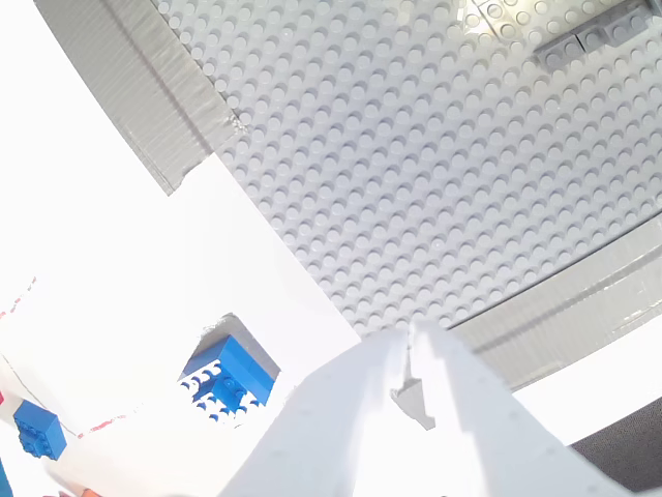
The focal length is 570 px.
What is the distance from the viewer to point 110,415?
0.293 meters

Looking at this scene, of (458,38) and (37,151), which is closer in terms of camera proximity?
(458,38)

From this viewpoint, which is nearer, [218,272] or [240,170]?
[240,170]

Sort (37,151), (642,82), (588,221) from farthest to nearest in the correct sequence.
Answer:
(37,151), (588,221), (642,82)

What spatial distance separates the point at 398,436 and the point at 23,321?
0.227 m

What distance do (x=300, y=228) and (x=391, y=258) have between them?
0.123 feet

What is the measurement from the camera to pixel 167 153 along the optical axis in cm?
21.8

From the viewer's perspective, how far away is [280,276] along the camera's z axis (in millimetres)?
235

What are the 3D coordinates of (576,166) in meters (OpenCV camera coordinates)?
(0.080, -0.023, 0.197)

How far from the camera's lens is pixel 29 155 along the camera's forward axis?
22.7 centimetres

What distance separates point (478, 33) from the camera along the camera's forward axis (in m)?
0.182

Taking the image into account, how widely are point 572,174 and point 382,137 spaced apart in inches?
2.86

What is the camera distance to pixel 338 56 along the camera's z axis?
7.51 inches

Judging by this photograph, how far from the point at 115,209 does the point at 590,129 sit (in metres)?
0.201

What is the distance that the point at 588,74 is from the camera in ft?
0.594

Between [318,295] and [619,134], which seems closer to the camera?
[619,134]

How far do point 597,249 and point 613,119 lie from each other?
5.4 centimetres

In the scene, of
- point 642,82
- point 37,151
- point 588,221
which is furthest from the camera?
point 37,151

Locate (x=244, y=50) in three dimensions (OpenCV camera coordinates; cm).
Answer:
(-4.3, -6.5, 19.6)

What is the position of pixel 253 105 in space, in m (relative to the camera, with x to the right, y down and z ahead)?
(-0.041, -0.045, 0.205)

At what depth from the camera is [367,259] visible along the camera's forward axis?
225 millimetres

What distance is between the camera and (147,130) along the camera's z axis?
214 mm

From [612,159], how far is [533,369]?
10.2 centimetres
